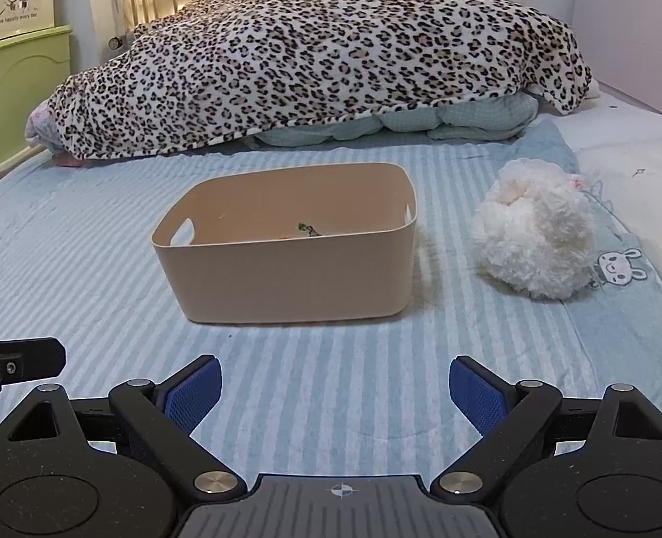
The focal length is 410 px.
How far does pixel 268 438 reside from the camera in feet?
1.139

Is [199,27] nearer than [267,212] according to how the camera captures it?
No

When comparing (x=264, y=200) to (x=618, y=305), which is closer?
(x=618, y=305)

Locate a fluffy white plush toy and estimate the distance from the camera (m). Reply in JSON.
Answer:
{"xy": [536, 240], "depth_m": 0.426}

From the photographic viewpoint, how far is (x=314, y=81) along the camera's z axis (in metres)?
0.840

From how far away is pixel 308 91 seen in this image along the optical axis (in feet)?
2.800

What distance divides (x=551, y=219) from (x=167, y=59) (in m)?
0.961

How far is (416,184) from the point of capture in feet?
2.379

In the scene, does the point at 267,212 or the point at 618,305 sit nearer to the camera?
the point at 618,305

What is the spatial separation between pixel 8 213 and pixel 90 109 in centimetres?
35.8

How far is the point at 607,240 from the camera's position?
19.69 inches

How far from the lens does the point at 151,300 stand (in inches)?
20.30

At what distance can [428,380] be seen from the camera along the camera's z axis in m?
0.379

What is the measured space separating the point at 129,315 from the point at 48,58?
56.19 inches

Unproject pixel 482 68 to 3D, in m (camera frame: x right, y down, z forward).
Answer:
(0.320, -0.425, 0.768)

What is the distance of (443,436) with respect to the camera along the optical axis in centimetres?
33.2

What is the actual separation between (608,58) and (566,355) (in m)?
1.155

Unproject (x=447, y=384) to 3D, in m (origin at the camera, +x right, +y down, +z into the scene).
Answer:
(0.109, 0.109, 0.372)

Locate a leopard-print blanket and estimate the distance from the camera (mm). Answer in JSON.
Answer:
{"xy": [316, 59], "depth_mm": 818}

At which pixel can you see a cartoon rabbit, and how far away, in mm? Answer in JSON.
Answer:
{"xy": [619, 268], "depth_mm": 451}
